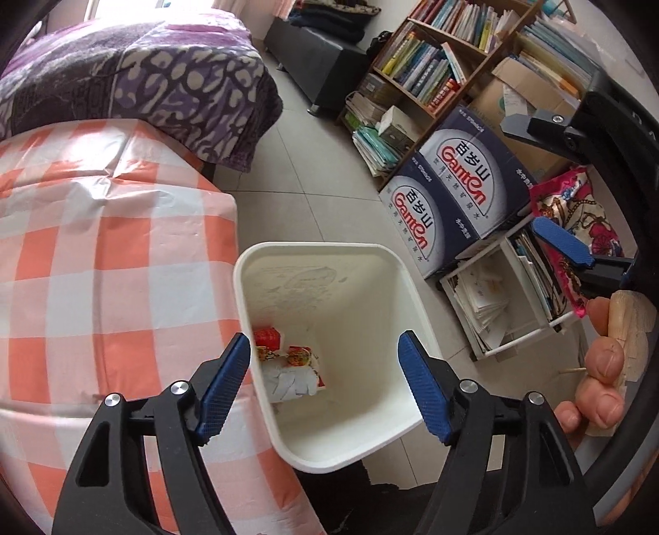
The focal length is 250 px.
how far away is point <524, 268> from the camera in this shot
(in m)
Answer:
It's about 0.527 metres away.
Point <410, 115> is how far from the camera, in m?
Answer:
That's 0.890 metres.
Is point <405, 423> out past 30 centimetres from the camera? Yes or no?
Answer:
no
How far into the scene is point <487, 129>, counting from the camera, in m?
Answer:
The camera is 0.518 metres from point <487, 129>.
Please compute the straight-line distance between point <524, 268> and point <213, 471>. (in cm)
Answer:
They're about 74.9 centimetres apart.
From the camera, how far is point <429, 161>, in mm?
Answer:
Point <429, 161> sits about 707 millimetres away.
